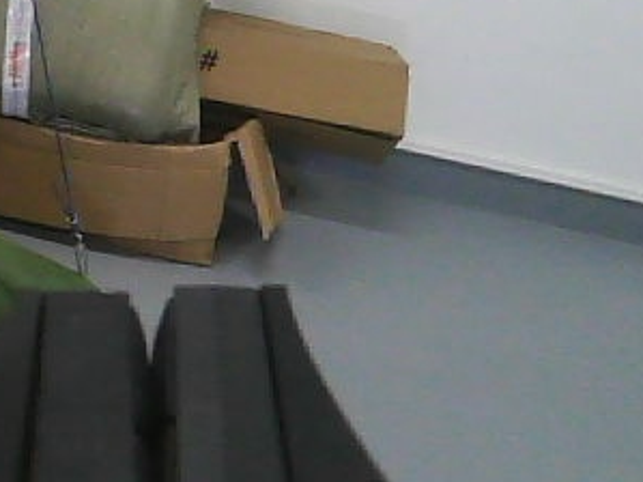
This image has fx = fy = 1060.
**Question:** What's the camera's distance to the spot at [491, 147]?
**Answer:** 256 cm from the camera.

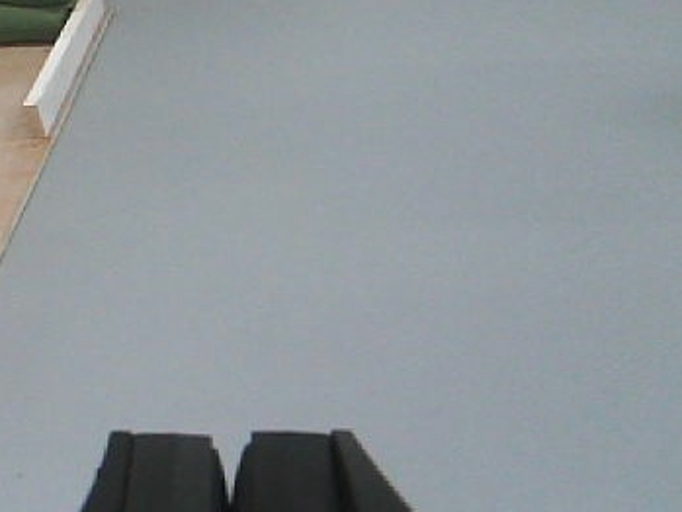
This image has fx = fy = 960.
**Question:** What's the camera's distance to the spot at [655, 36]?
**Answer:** 223 cm from the camera.

